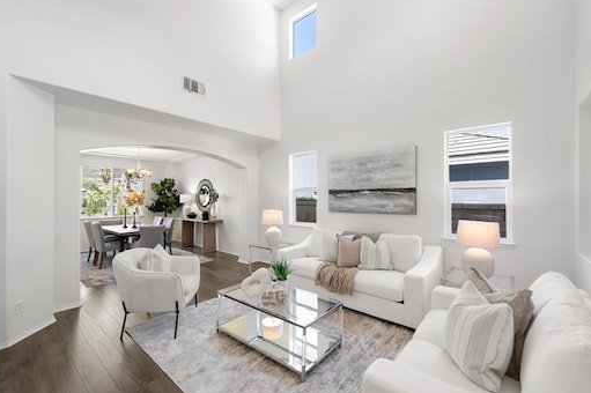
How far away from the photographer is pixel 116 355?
223cm

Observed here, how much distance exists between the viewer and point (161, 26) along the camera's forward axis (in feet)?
11.7

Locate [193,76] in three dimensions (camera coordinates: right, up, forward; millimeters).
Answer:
(-1454, 1715, 3858)

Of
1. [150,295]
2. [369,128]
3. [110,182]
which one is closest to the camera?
[150,295]

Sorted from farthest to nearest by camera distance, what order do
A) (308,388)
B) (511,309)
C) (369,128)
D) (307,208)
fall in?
(307,208), (369,128), (308,388), (511,309)

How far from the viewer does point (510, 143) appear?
2910 millimetres

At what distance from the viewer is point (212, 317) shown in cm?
288

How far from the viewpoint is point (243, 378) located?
1.92m

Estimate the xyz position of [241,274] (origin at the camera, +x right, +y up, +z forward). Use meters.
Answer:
(-0.94, -1.38, 4.59)

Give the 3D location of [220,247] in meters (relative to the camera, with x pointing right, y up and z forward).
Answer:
(-1.85, -1.29, 6.54)

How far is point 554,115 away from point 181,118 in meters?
4.42

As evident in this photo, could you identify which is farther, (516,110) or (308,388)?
(516,110)

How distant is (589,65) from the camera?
2103 mm

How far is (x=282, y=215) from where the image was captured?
4.93 meters

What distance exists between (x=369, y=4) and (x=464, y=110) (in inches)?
89.5

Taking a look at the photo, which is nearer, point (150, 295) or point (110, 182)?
point (150, 295)

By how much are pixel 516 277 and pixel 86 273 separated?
6.30m

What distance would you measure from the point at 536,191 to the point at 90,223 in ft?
22.5

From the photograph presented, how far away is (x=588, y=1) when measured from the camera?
7.02ft

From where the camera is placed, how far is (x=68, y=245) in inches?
127

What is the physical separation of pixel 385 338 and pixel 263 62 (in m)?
4.77

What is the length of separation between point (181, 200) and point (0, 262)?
507 cm

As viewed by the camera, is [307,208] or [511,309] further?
[307,208]
